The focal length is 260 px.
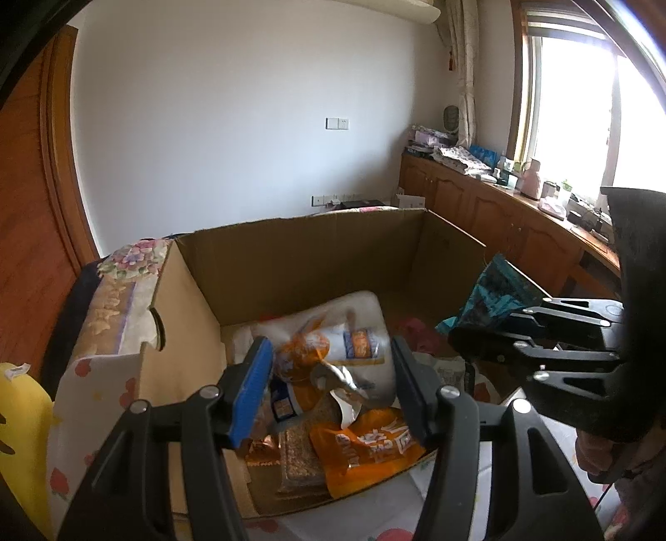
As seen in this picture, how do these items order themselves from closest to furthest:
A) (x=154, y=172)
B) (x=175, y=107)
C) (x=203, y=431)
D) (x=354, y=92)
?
(x=203, y=431)
(x=175, y=107)
(x=154, y=172)
(x=354, y=92)

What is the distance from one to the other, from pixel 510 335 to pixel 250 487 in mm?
214

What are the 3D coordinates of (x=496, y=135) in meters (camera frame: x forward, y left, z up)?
(1.361, -1.212, 1.030)

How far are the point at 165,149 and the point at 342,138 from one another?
4.154 ft

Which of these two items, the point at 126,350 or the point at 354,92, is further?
the point at 354,92

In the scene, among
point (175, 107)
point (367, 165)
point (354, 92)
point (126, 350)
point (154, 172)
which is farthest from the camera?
point (367, 165)

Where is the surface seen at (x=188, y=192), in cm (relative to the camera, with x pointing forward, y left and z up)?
(153.0, 99.3, 58.7)

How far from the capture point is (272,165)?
165.2 centimetres

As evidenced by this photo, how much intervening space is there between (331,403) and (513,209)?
1.432 m

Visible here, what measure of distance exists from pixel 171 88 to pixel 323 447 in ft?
6.193

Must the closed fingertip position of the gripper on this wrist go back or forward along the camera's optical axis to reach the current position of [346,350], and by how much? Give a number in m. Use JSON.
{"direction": "back", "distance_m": 0.021}

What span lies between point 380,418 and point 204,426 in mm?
159

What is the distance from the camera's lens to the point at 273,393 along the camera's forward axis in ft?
0.337

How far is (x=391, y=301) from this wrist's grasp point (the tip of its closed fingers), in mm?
232

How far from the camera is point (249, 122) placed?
141.6cm

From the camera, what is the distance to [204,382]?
0.583ft

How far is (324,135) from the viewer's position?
1644 mm

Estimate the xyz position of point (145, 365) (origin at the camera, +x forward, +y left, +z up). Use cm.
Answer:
(10.5, 10.0, -4.8)

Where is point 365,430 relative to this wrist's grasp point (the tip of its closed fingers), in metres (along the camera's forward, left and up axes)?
(0.038, -0.027, -0.083)

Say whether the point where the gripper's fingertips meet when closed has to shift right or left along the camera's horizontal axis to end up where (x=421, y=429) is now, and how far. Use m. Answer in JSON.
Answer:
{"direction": "right", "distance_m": 0.028}

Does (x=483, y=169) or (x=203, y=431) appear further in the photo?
(x=483, y=169)

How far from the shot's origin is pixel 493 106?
4.156ft

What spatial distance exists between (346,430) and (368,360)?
10.2cm

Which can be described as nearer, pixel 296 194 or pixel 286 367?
pixel 286 367

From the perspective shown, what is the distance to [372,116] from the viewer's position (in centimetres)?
164.9

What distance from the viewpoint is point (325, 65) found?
1.317m

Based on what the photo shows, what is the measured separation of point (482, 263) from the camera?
0.791 ft
